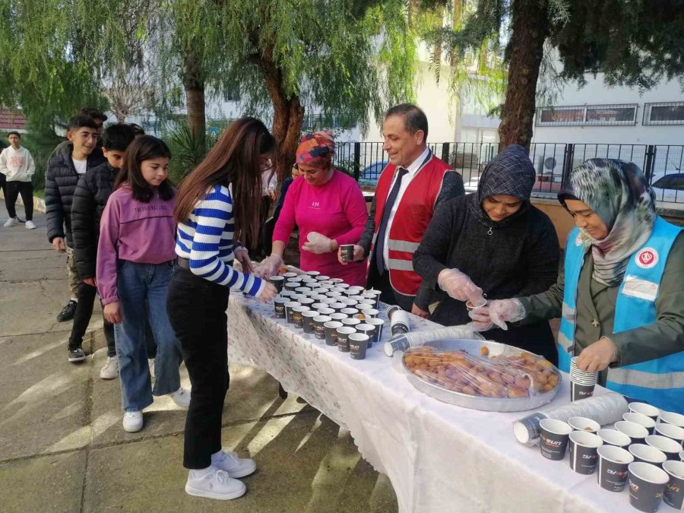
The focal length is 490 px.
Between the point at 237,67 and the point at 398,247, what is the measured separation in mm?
4381

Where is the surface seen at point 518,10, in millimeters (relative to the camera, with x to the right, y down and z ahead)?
(1384, -1929, 3869)

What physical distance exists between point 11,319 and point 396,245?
4085 mm

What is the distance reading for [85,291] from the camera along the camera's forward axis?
3.53 meters

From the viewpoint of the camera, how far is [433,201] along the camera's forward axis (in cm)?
257

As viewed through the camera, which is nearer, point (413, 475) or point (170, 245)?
point (413, 475)

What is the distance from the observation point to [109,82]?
598cm

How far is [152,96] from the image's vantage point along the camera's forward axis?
7031 mm

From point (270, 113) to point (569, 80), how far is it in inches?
188

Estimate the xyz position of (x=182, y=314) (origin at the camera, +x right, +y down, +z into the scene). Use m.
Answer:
(-0.67, 0.24, 2.08)

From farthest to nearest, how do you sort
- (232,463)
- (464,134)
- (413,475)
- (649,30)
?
(464,134) > (649,30) > (232,463) > (413,475)

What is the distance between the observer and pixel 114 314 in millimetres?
2629

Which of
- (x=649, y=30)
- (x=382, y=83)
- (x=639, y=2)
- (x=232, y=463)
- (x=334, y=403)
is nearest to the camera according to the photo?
(x=334, y=403)

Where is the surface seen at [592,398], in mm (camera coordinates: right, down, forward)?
(711, 404, 1403)

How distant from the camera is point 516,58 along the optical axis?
163 inches

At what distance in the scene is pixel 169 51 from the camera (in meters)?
5.04

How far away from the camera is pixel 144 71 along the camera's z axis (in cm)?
566

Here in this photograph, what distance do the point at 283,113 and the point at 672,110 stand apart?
42.2ft

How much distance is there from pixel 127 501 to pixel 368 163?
9019 mm

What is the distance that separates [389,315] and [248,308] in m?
0.72

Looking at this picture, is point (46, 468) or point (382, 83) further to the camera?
point (382, 83)

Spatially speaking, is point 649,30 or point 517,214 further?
point 649,30

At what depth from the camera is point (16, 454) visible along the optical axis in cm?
266
